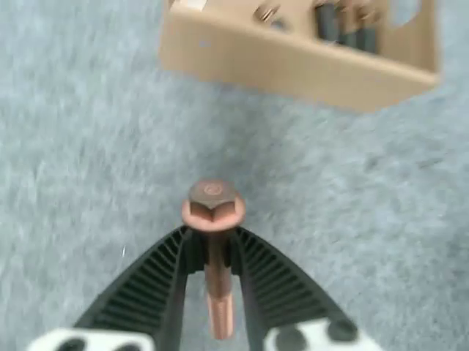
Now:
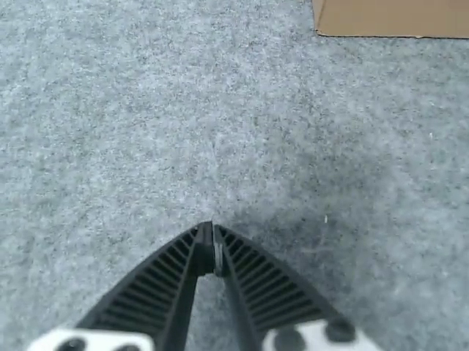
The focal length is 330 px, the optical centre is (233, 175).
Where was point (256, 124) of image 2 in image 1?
[81, 156]
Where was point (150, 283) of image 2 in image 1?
on the gripper
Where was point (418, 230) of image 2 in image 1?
hidden
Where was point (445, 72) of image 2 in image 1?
[254, 126]
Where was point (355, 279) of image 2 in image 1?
hidden
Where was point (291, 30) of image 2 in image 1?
[134, 58]
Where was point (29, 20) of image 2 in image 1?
out of view
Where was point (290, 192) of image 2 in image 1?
[102, 223]
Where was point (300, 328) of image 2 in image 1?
on the gripper
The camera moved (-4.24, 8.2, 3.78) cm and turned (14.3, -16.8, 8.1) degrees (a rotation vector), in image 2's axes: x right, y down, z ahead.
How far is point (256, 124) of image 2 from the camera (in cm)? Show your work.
Match in image 1: (81, 156)
Lens distortion: small
With the camera's turn undone = (81, 156) rotated by (-14.3, 16.8, -8.1) degrees = (190, 251)
Parallax in y = 251 - 124 = 127 px
Pixels from centre = 251 - 175 = 76 px
Depth = (focal length * move down - pixels from centre * move ahead) / parallax = (330 * 8.2 - 76 * 3.78) / 127 = (2706 - 287.28) / 127 = 2418.72 / 127 = 19.0 cm
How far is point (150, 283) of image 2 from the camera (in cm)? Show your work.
Match in image 1: it moves with the camera, so can't triangulate
Depth by eye: about 9.7 cm
